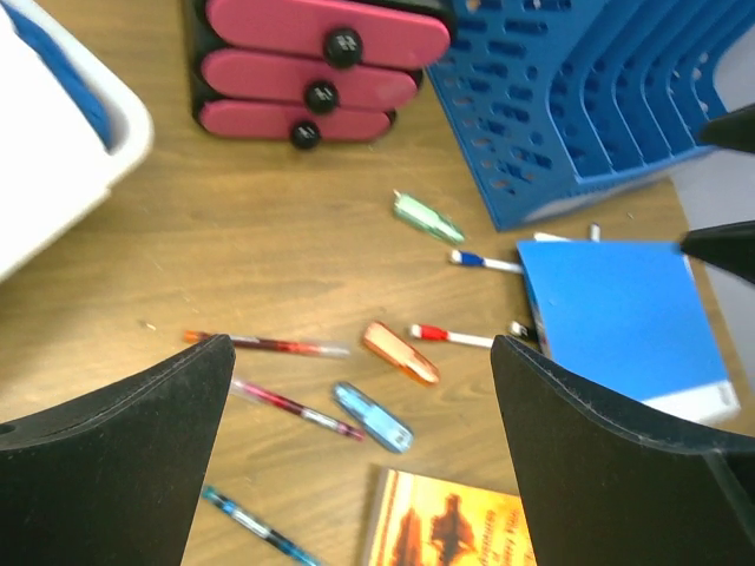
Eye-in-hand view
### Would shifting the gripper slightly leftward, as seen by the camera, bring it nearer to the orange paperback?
no

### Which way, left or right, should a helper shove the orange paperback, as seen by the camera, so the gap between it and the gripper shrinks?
left

